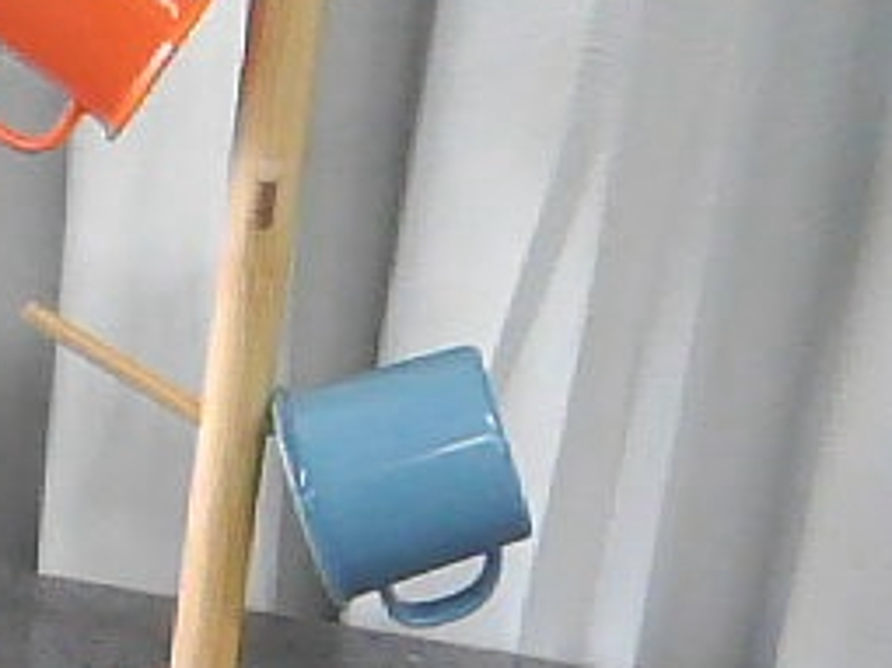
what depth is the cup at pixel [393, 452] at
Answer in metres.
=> The camera is separated from the cup at pixel [393, 452] by 0.518 m.
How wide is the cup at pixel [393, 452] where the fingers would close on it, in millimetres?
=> A gripper closing on the cup at pixel [393, 452] needs an opening of about 67 mm.
